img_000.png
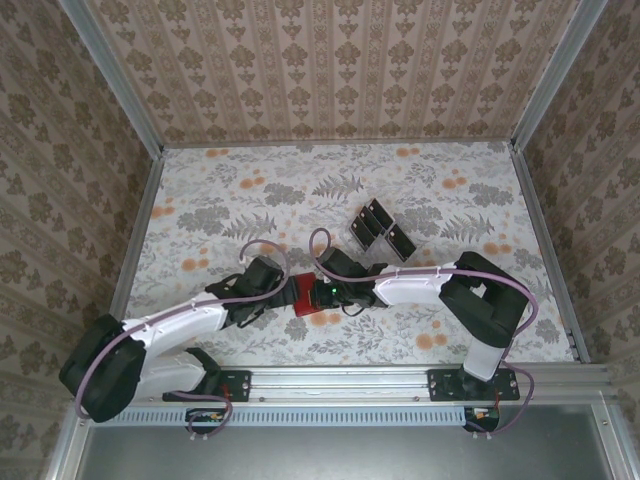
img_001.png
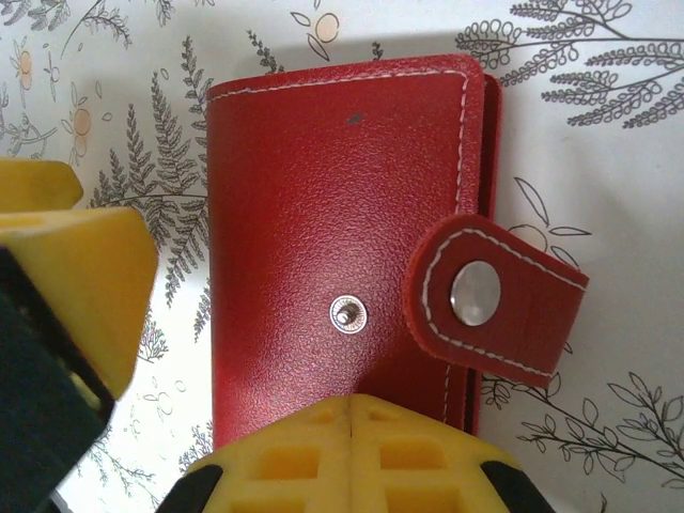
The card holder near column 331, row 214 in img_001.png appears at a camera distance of 0.089 m.
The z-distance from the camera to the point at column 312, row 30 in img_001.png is 0.110 m.
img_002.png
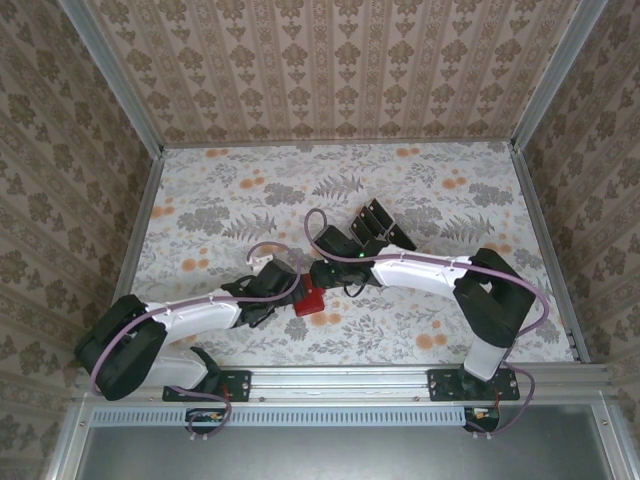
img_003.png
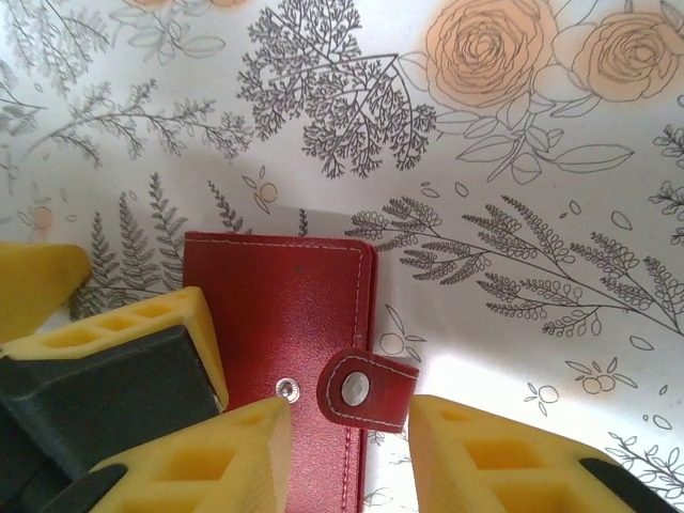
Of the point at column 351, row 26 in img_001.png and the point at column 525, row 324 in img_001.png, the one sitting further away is the point at column 351, row 26 in img_001.png.
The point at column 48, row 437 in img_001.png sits 0.067 m from the camera.
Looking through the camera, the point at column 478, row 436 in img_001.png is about 0.096 m away.
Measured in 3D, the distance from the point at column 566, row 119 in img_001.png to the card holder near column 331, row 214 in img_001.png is 0.050 m.
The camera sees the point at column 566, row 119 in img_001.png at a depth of 0.081 m.
